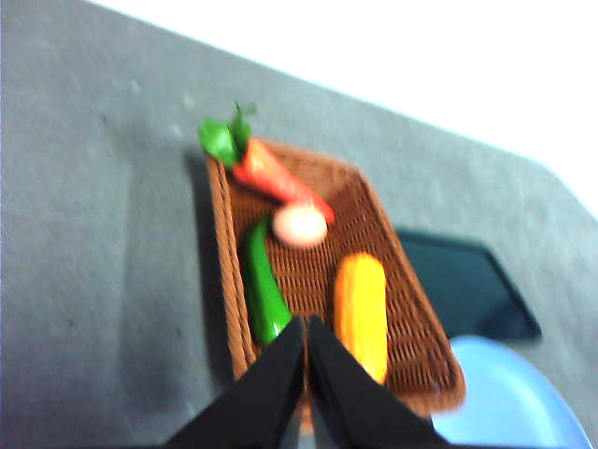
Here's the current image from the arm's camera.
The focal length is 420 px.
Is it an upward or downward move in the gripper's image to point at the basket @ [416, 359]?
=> Down
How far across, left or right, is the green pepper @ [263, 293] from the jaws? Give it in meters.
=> 0.036m left
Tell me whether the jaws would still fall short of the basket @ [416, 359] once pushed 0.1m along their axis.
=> Yep
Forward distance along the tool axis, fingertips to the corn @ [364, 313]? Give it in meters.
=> ~0.204m
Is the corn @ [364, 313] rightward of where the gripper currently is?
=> Yep
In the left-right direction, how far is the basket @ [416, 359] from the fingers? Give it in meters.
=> 0.095m right
